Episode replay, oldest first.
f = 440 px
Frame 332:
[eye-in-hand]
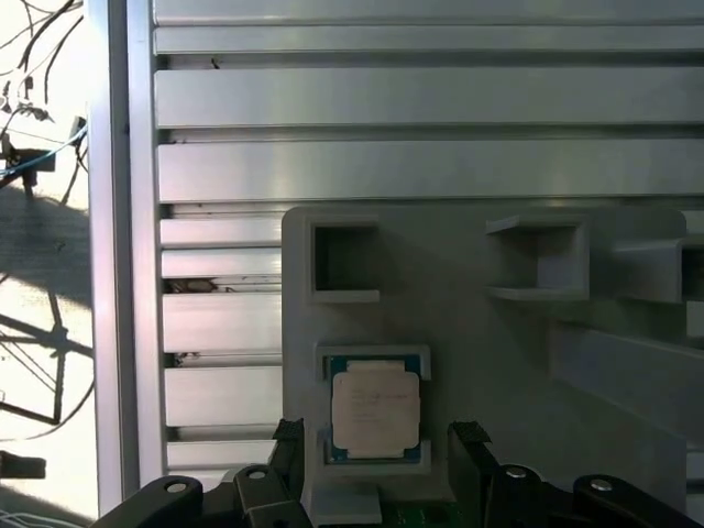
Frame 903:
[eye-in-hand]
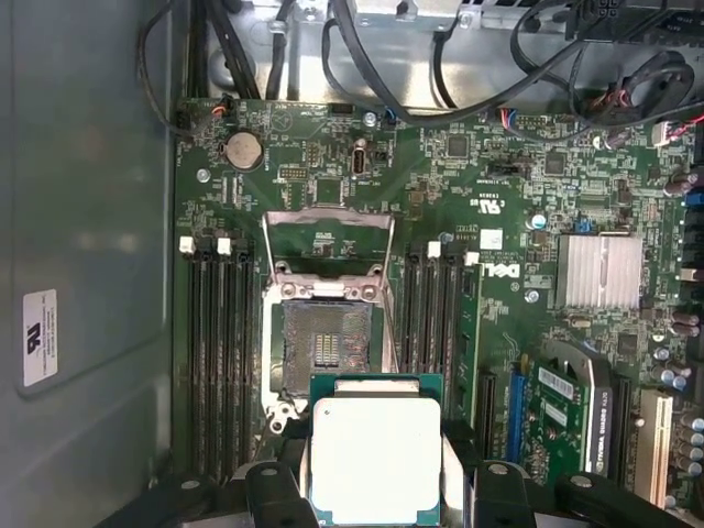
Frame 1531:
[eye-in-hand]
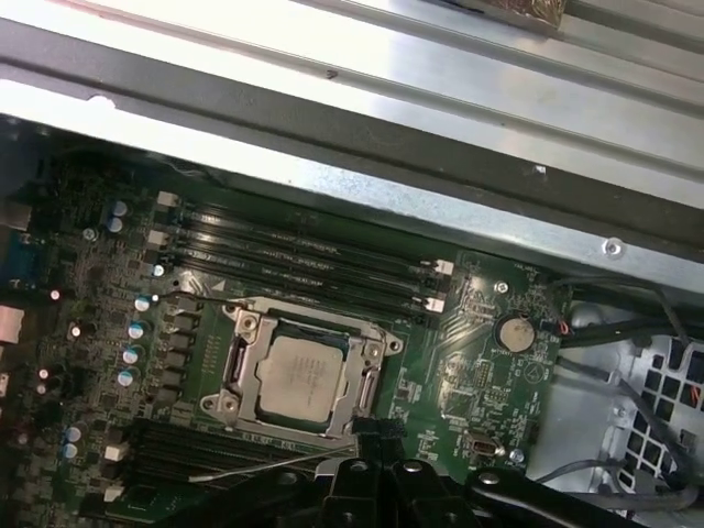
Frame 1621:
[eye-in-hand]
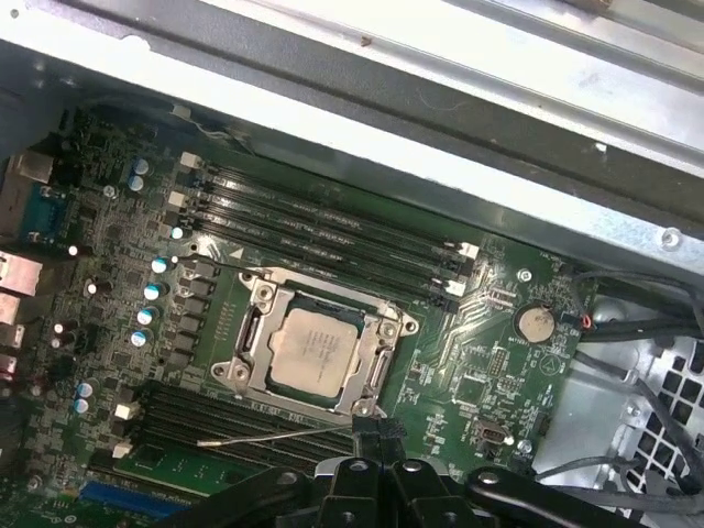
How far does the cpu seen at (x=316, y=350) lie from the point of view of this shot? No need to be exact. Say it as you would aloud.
twenty-four centimetres
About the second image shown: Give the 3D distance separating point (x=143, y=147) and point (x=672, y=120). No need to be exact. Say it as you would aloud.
thirty centimetres
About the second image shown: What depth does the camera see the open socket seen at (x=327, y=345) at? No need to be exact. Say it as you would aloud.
twenty-six centimetres
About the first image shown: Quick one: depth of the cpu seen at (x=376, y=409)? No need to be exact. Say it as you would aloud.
twenty-one centimetres
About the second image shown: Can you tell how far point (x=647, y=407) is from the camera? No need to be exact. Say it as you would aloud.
twenty-six centimetres
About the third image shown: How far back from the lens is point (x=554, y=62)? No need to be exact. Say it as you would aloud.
twenty-seven centimetres
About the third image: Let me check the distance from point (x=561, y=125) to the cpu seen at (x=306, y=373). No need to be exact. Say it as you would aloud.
twenty-two centimetres
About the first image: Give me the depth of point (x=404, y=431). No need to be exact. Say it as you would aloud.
twenty-one centimetres
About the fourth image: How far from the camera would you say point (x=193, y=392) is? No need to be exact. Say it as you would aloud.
twenty-four centimetres
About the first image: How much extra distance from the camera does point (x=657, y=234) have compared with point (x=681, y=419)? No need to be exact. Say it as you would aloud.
nine centimetres
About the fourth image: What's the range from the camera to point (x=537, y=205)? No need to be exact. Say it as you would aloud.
nine centimetres
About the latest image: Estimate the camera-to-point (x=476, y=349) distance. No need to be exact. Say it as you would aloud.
twenty-five centimetres
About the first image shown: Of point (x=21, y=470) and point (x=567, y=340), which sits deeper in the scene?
point (x=21, y=470)
